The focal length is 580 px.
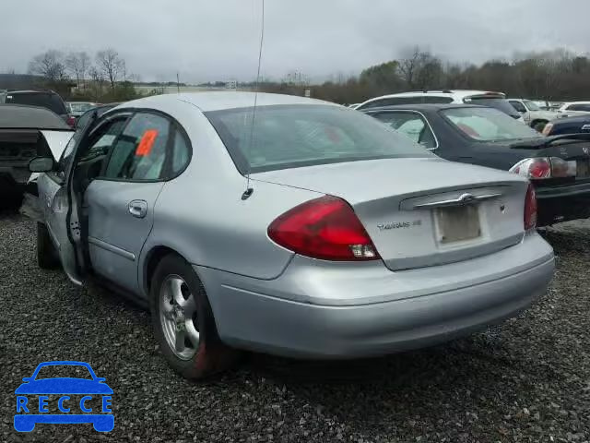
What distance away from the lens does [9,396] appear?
280 centimetres

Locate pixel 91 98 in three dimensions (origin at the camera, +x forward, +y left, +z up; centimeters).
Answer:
(2319, 806, 488)

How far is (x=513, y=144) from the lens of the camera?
5.34 meters

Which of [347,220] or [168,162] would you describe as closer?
[347,220]

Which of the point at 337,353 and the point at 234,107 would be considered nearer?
the point at 337,353

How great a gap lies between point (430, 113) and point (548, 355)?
3.30m

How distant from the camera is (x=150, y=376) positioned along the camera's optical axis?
3.00 m

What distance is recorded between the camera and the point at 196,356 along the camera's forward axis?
280 centimetres

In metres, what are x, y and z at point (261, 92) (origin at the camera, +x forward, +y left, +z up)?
(3.65, 0.21, 0.80)

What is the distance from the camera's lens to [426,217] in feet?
8.02

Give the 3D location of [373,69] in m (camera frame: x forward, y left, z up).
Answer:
(15.45, -2.08, 4.00)

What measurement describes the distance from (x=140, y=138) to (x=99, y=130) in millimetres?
672

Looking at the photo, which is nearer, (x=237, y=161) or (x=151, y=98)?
(x=237, y=161)

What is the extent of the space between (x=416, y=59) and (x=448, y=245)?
19.7 meters

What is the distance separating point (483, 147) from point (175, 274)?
3541 mm

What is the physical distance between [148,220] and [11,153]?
5.22 metres

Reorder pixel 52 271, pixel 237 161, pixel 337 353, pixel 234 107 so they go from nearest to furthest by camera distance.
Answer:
pixel 337 353 → pixel 237 161 → pixel 234 107 → pixel 52 271

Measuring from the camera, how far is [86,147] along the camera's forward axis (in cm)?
399

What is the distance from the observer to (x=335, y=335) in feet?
7.27

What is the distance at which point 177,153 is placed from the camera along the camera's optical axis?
3.09m

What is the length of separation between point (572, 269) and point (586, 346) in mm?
1745

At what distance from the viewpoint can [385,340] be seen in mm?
2266

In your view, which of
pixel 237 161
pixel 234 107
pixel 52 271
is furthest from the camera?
pixel 52 271
